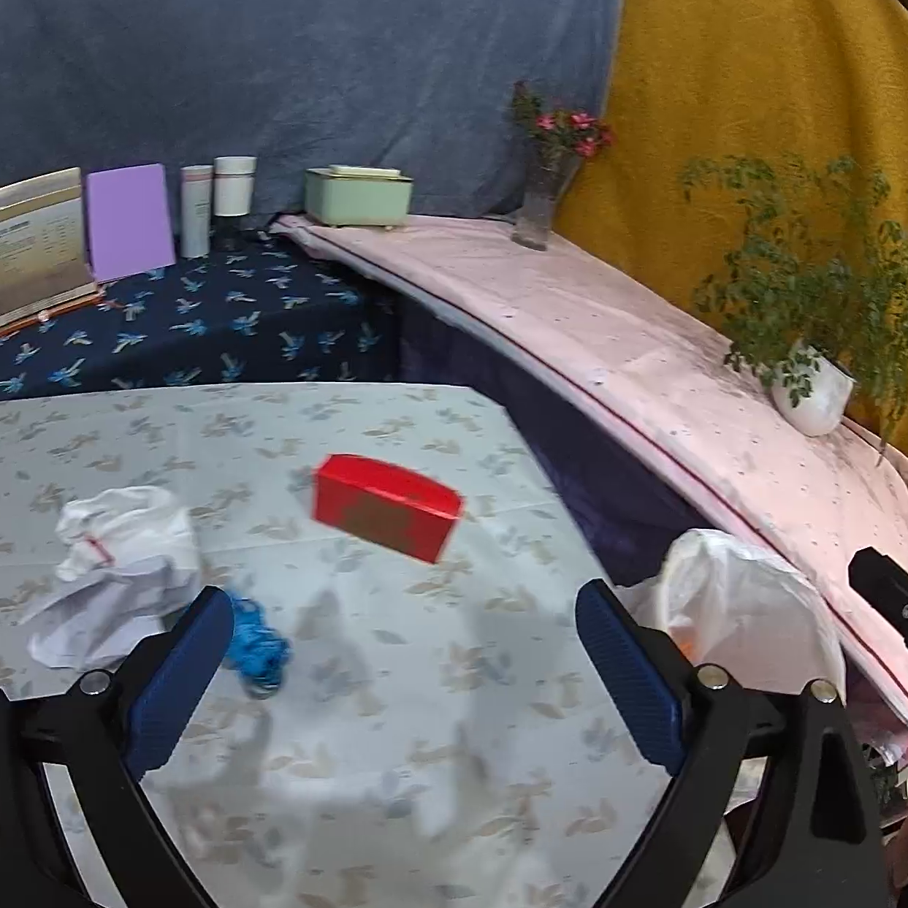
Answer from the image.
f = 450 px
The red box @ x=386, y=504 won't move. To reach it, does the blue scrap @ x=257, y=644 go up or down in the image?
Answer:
up
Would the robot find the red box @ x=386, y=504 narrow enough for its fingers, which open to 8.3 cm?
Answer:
yes
